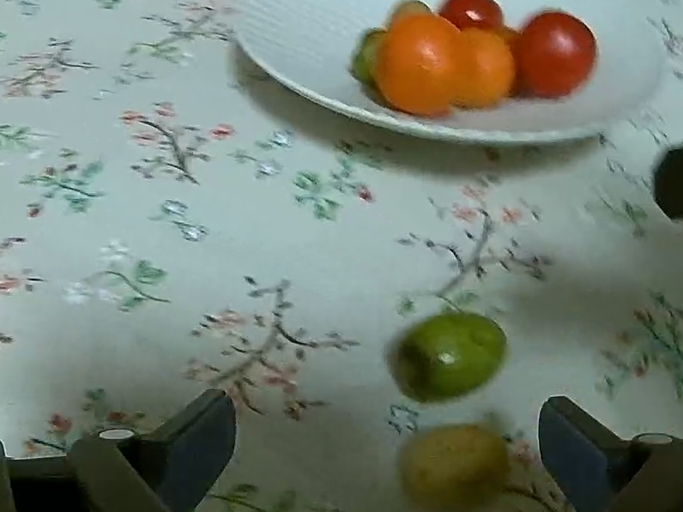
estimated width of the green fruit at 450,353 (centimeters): 2.5
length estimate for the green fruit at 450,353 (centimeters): 3.6
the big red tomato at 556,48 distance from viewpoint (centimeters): 27.0
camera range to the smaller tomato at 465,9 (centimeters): 31.0
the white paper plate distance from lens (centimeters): 30.9
